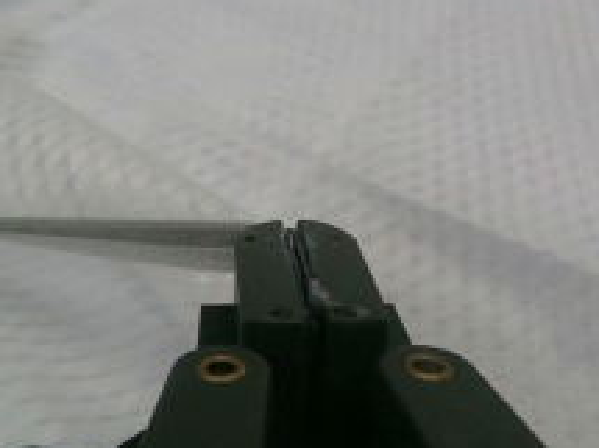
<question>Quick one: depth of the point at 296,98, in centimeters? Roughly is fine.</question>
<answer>I'd estimate 19 centimeters.</answer>
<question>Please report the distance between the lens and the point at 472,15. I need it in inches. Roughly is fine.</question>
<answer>The depth is 8 inches.</answer>
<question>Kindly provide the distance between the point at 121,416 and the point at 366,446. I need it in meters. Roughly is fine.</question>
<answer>My estimate is 0.06 meters.</answer>
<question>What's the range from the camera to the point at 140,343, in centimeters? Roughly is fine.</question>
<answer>Close to 13 centimeters.</answer>
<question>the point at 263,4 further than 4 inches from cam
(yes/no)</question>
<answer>yes</answer>
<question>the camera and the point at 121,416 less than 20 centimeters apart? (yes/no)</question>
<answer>yes</answer>
